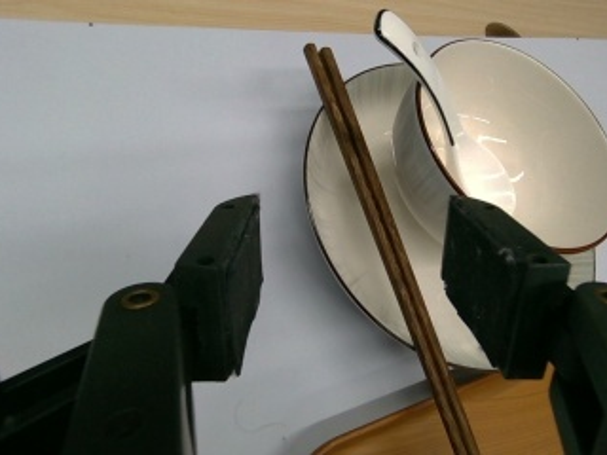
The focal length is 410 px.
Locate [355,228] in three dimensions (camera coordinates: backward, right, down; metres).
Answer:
(-0.216, 0.028, 0.001)

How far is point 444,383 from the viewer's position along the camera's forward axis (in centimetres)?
16.4

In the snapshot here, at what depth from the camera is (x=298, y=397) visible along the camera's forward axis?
0.603 feet

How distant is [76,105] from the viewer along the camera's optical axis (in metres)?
0.203

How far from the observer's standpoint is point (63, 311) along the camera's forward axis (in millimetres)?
167

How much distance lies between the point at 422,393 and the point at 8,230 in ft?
0.648

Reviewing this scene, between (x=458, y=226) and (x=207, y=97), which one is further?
(x=207, y=97)

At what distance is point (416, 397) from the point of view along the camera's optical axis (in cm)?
20.0

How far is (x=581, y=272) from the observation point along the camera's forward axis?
22.2cm

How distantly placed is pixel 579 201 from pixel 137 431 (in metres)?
0.218

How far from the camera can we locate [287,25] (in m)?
0.276

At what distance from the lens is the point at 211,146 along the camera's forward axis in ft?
0.717

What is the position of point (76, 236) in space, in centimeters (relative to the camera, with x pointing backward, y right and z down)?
(-18.0, -9.6, 0.4)

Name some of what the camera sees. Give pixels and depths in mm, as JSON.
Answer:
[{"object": "bowl", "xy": [533, 143], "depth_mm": 218}, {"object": "saucer", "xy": [344, 237], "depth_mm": 211}, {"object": "white spoon", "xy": [420, 67], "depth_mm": 167}]

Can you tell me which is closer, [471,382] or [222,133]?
[471,382]

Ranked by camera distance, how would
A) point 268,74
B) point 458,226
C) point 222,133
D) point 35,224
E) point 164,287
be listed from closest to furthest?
1. point 164,287
2. point 458,226
3. point 35,224
4. point 222,133
5. point 268,74

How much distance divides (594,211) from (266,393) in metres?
0.174

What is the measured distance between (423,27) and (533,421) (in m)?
0.285
